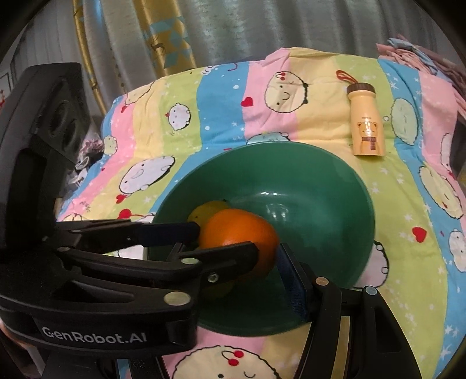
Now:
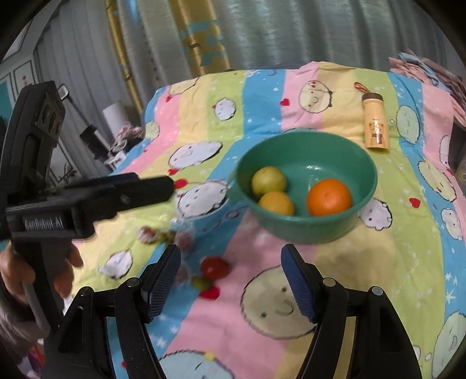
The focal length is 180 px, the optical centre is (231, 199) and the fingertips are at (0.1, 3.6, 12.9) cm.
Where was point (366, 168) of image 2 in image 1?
[354, 192]
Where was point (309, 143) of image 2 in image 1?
[271, 160]
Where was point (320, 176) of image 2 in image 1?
[290, 208]
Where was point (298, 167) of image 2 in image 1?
[258, 194]
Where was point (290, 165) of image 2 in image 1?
[247, 192]
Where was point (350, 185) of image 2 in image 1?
[332, 220]
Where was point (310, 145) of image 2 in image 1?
[273, 163]
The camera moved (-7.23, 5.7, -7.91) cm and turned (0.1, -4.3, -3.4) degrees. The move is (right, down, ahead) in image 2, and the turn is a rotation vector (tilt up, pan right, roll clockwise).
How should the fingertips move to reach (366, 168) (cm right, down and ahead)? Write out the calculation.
Same point in image 1: (354, 192)
Lens distortion: too large to triangulate
Estimated depth: about 20.4 cm
Right of the camera: about 19.5 cm
Down from the camera: about -4.5 cm
Offset = (right, down, depth) - fingertips = (19.5, -4.5, 20.4) - (0.1, 3.6, 12.9) = (19.4, -8.1, 7.5) cm
Is that point where the fingertips would close? no
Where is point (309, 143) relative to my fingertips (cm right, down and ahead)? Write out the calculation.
Same point in image 1: (271, 160)
Lens distortion: too large to triangulate
Estimated depth: about 29.6 cm
Right of the camera: about 14.3 cm
Down from the camera: about -10.2 cm
Offset = (right, down, depth) - fingertips = (14.3, -10.2, 29.6) - (0.1, 3.6, 12.9) = (14.2, -13.8, 16.7) cm
Is that point where the fingertips would close? no
